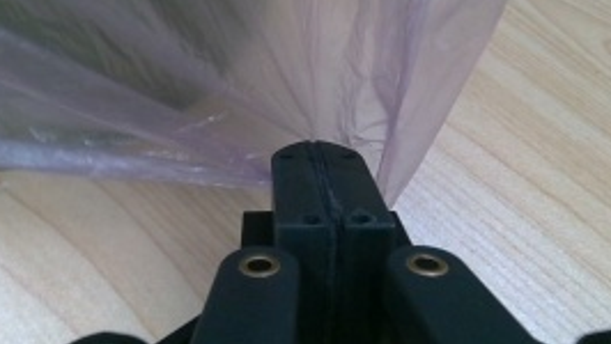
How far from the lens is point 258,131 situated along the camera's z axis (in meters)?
0.140

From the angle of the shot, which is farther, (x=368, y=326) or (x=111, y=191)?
(x=111, y=191)

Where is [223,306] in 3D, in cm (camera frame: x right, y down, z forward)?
(-1.0, 1.7, 6.2)

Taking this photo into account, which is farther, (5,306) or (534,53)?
(534,53)

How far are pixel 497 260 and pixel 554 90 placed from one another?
0.213 ft

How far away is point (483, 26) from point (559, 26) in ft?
0.092

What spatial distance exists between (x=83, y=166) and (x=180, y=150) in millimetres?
25

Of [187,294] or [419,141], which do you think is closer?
[187,294]

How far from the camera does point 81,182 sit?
0.126 metres

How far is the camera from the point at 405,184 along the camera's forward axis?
0.143 metres

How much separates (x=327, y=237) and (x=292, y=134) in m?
0.067

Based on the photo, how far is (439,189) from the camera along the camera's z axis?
0.145 metres

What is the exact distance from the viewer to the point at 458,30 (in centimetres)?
17.2

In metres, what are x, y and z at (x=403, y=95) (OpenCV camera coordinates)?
(0.030, -0.024, 0.156)

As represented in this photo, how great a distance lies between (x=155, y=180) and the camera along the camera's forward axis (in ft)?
0.418

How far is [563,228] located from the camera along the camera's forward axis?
0.143 metres

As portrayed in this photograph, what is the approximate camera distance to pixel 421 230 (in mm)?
139

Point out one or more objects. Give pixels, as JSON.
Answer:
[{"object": "bag", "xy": [187, 19]}]
